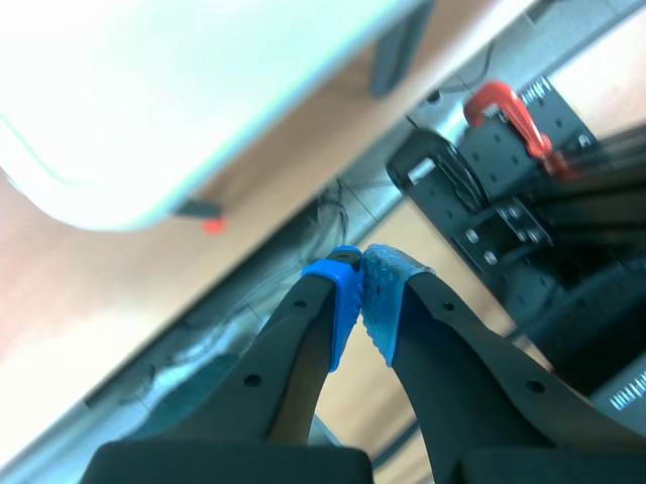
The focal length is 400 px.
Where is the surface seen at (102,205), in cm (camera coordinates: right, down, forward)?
(-12.6, -2.5, 22.2)

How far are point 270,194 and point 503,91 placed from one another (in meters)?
0.27

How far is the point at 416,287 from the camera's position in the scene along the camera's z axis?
0.327ft

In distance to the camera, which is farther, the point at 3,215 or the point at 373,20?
the point at 3,215

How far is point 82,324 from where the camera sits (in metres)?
0.47

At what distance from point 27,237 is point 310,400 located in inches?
20.54

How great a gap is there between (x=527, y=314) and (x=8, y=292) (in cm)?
60.5

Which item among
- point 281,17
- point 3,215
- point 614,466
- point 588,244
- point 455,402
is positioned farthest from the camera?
point 3,215

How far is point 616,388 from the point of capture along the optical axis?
0.36 meters

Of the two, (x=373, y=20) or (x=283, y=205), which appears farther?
(x=283, y=205)

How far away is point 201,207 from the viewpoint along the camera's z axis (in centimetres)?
37.6

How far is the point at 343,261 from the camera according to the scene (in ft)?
0.39

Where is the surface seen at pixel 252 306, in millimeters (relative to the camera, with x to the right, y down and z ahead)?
(-229, 174, 1233)

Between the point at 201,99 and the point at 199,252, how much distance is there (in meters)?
0.27

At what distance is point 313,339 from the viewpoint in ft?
0.29

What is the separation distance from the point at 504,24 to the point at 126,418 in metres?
1.41

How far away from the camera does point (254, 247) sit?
0.47 m

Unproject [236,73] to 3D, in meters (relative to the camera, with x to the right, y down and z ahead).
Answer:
(-0.050, -0.098, 0.219)

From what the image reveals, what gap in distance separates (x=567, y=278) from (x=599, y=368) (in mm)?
92

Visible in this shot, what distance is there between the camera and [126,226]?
0.783 ft

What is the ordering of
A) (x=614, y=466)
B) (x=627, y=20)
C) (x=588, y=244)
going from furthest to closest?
1. (x=627, y=20)
2. (x=588, y=244)
3. (x=614, y=466)

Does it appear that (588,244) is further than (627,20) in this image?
No

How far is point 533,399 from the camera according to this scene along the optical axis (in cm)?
6.4
